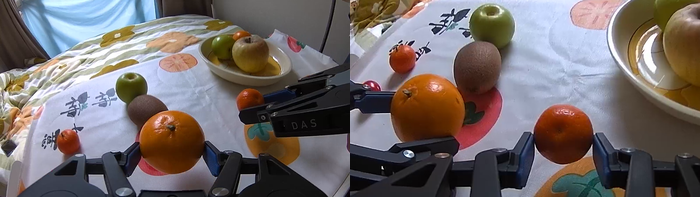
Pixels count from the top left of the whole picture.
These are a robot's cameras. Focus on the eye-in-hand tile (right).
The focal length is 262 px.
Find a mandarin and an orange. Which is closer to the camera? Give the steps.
Mandarin: pixel (563, 134), depth: about 13.0 cm
Orange: pixel (428, 107), depth: about 15.9 cm
Depths: 13.0 < 15.9
Closer: mandarin
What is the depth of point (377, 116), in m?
0.254
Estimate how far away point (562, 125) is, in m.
0.132
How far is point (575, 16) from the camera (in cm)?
32.6
